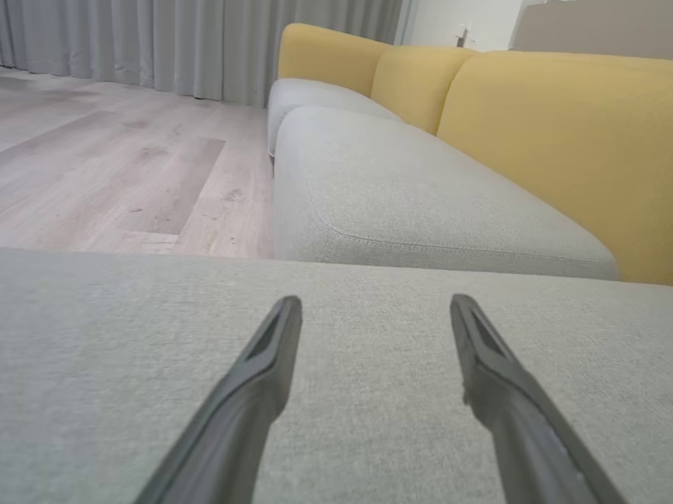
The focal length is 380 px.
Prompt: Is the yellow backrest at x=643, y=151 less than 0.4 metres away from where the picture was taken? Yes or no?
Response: no

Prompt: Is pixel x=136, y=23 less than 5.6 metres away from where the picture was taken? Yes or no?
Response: yes

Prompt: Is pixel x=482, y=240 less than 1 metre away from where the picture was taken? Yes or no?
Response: yes

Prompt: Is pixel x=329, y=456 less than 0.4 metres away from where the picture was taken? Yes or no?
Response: yes

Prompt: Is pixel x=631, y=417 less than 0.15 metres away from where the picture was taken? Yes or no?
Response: no

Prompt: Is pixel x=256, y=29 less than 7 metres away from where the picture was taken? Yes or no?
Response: yes

